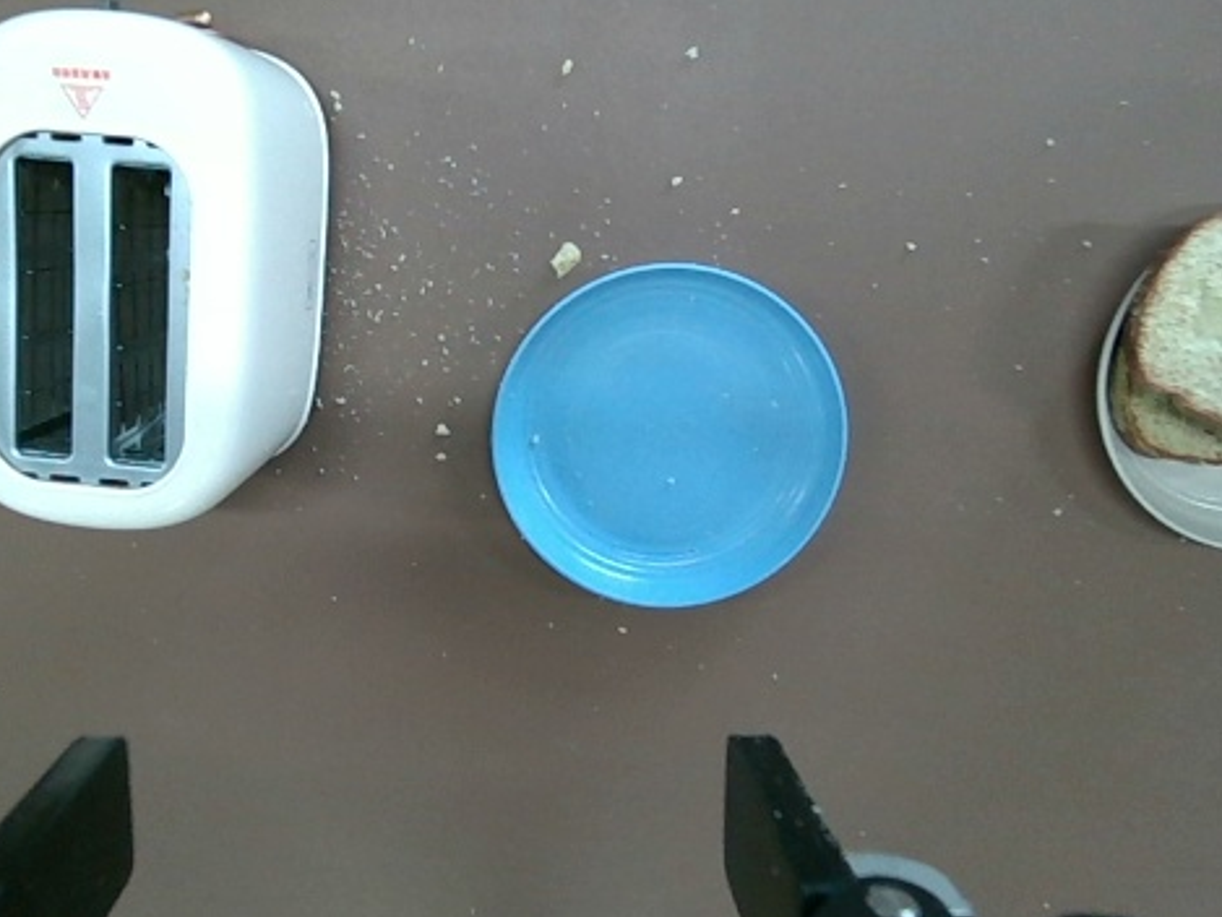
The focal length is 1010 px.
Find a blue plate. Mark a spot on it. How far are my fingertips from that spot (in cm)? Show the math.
Where the fingertips would meet: at (432, 757), depth: about 16.4 cm
Blue plate: at (670, 415), depth: about 58.3 cm
Ahead = object depth - fingertip depth = 58.3 - 16.4 = 41.9 cm
Right of the fingertips: about 11.1 cm
Down from the fingertips: about -3.9 cm
Straight-line distance = sqrt(ahead^2 + right^2 + down^2) = sqrt(41.9^2 + 11.1^2 + (-3.9)^2) = 43.5 cm
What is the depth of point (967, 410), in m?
0.58
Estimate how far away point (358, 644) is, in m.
0.62
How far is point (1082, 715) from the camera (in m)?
0.61
